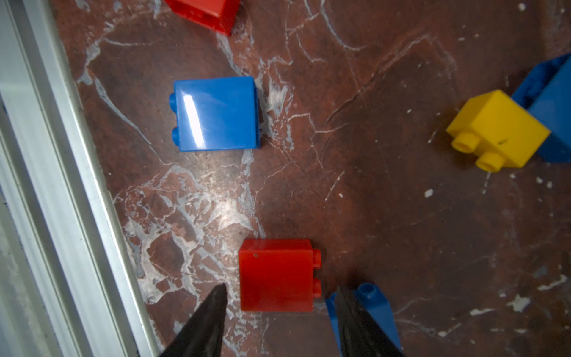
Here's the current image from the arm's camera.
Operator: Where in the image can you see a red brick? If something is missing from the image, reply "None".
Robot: 278,271
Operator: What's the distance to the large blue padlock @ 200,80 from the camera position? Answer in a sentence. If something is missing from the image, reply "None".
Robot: None
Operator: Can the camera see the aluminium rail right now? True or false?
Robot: true
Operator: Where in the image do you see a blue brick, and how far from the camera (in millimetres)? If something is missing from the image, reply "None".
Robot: 375,304, 105 mm
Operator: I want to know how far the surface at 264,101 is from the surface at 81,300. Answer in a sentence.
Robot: Measured in 3D, the distance from the surface at 264,101 to the surface at 81,300 is 161 mm.
